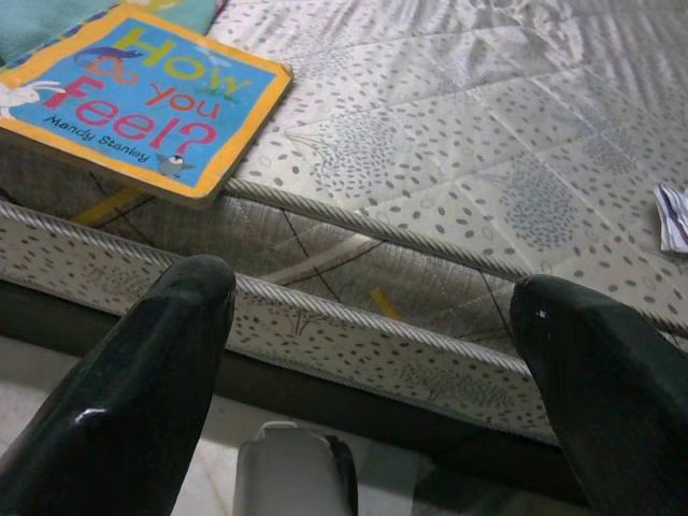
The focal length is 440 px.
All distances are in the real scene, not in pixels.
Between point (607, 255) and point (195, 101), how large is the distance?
1.123ft

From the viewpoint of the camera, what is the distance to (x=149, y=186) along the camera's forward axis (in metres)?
0.270

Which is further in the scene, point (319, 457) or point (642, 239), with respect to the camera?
point (642, 239)

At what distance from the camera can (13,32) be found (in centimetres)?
31.5

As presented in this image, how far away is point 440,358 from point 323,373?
13.7cm

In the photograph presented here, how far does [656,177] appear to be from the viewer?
415 millimetres

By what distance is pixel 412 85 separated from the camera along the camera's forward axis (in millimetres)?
422

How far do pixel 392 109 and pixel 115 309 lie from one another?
0.330m

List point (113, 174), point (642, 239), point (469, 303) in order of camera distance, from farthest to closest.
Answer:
1. point (642, 239)
2. point (469, 303)
3. point (113, 174)

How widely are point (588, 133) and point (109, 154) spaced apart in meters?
0.430

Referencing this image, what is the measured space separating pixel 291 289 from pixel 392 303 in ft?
0.253

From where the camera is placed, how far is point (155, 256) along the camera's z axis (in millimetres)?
324

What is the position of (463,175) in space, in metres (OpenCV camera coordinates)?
(0.092, -0.070, 0.359)

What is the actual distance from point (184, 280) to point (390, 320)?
263 millimetres

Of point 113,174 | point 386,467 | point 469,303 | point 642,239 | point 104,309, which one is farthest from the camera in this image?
point 386,467

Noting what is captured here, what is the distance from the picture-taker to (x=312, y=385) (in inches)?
18.82

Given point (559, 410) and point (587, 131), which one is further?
point (587, 131)

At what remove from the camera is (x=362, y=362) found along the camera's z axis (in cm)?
39.2

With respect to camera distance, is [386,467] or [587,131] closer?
[587,131]

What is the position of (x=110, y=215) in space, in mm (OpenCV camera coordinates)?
(-175, -32, 309)

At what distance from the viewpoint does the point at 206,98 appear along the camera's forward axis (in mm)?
335

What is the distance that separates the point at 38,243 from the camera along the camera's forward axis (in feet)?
1.143

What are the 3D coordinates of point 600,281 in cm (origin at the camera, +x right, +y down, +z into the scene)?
(18.5, 1.6, 32.2)
